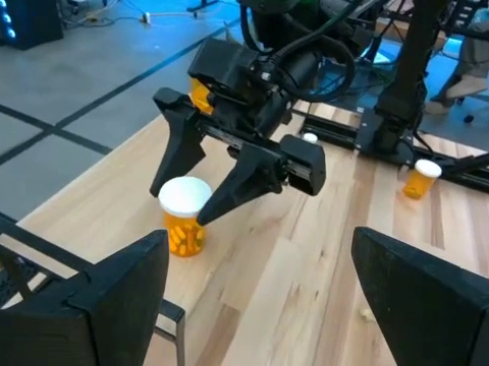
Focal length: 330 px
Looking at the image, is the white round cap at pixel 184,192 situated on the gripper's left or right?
left
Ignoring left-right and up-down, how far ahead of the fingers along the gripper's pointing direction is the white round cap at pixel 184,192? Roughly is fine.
7 in
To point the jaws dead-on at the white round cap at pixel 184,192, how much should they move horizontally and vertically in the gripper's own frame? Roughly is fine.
left: 2 in / down: 2 in
